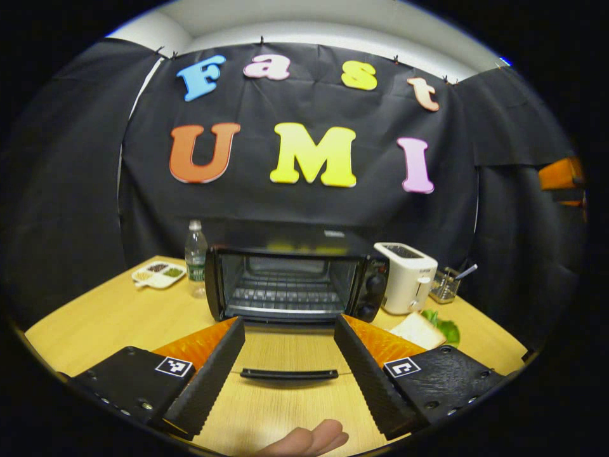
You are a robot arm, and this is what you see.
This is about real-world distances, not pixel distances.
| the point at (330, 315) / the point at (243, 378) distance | 8.5 inches |
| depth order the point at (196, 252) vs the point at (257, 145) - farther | the point at (257, 145) |
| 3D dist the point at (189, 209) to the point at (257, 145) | 15.7 inches |
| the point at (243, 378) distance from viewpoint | 8.8 inches |
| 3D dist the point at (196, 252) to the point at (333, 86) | 37.1 inches |
